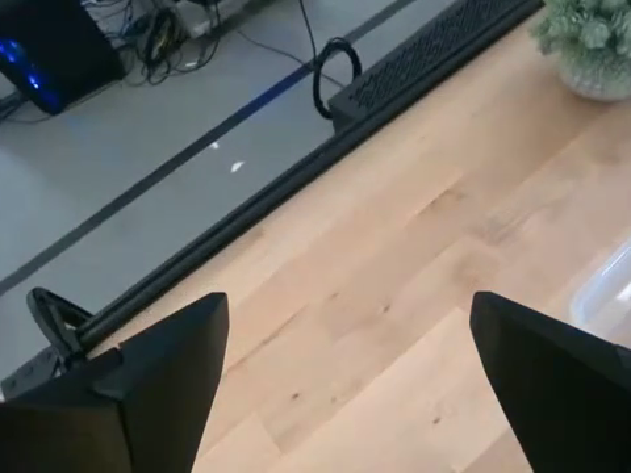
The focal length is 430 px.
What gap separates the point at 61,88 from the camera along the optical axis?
2119 mm

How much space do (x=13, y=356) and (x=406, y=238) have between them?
161.5 centimetres

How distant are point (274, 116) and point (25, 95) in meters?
1.321

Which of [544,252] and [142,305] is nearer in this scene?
[544,252]

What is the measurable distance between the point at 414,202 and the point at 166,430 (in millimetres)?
391

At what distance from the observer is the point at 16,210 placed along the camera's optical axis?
1.866 meters

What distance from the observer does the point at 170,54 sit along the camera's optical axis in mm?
2177

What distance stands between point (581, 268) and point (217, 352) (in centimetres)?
37.1

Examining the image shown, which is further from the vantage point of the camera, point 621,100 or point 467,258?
point 621,100

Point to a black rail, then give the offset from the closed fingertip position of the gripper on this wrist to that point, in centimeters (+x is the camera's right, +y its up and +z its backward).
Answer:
(285, 197), offset (-4.3, 6.3, -36.2)

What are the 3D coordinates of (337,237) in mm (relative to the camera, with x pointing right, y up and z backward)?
(22, -1, -436)

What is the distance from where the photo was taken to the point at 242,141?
5.733ft

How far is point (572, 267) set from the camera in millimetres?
369

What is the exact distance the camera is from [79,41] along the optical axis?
2.045 metres

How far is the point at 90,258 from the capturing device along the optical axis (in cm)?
162.6

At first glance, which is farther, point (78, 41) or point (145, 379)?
point (78, 41)

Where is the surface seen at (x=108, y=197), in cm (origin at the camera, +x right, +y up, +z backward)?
(-86.4, 16.2, -177.0)

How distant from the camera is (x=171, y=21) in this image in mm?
2112
